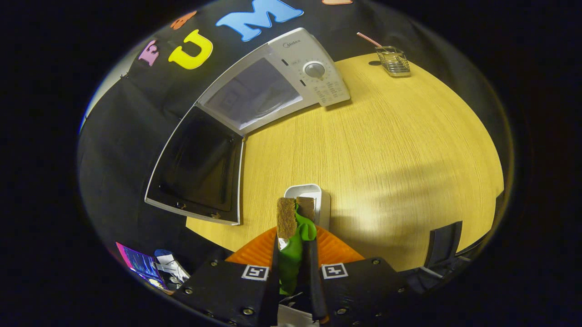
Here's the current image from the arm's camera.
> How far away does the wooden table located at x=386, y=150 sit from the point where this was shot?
0.238 meters, roughly.
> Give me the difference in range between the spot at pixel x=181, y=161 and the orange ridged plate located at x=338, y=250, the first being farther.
About 0.174 meters.
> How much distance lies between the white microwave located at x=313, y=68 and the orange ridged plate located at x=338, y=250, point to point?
Around 0.324 meters, point to point.
